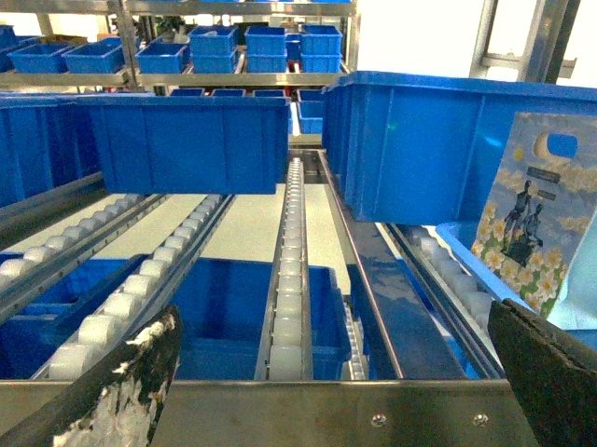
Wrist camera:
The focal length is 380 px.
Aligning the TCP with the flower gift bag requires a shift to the right.
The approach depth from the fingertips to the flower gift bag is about 18.7 cm.
